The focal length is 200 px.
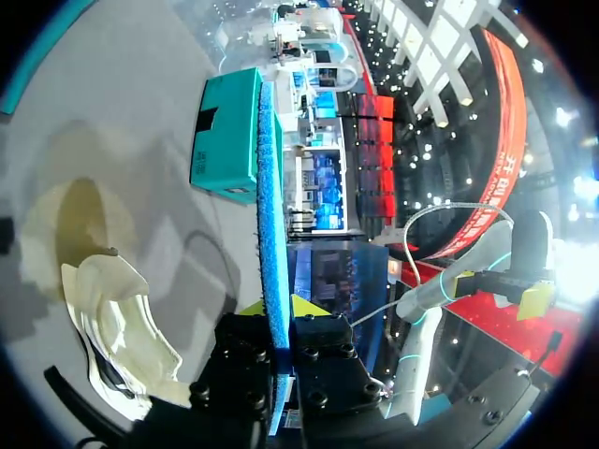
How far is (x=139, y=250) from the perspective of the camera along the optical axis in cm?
23.9

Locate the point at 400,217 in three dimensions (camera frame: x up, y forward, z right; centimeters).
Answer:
(22.6, 615.7, 369.0)

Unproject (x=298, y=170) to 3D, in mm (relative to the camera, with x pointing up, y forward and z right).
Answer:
(1804, 6551, 160)

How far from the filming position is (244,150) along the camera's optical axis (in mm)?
363

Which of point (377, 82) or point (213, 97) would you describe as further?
point (377, 82)

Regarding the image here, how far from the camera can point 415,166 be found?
555.9 cm

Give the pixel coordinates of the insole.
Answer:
[270, 207]

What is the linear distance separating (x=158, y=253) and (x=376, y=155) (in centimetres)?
720.3

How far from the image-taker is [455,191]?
3912mm

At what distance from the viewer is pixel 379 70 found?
5543 mm

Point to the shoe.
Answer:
[117,323]

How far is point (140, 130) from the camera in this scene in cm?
21.9

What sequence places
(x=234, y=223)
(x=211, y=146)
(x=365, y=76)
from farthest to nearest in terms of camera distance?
(x=365, y=76)
(x=234, y=223)
(x=211, y=146)

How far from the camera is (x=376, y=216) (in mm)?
6441

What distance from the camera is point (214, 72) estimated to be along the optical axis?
0.406 m

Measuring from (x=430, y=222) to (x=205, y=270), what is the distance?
629.1cm

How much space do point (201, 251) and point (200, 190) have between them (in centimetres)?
14.3

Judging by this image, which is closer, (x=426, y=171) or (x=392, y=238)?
(x=426, y=171)

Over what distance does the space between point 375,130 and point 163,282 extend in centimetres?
750.7
